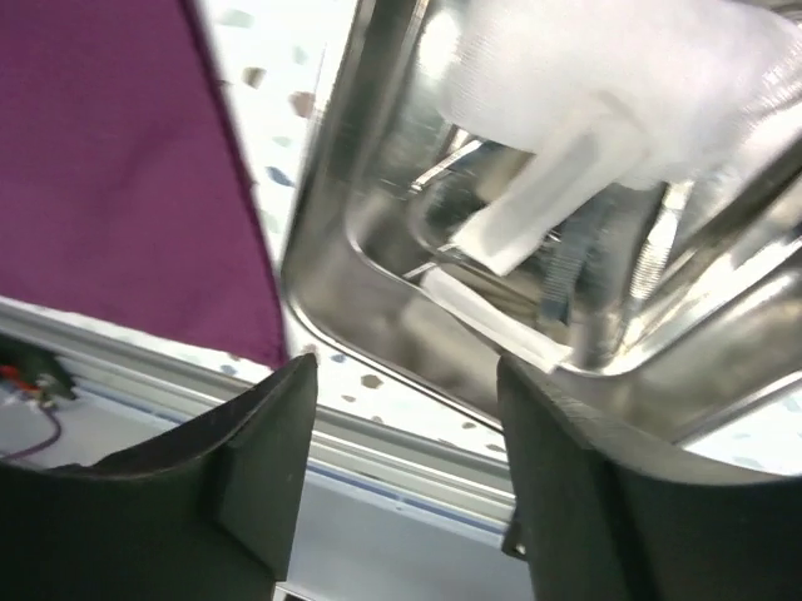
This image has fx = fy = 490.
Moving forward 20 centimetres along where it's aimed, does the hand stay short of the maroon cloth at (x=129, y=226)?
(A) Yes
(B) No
B
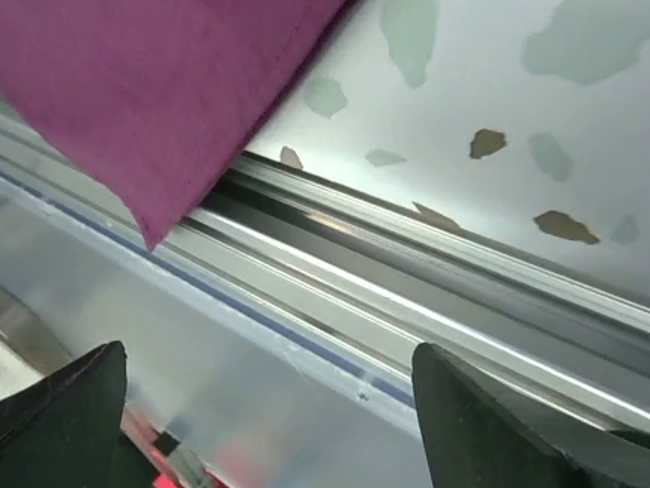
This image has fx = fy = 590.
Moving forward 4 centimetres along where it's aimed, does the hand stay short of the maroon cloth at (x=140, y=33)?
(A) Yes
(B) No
A
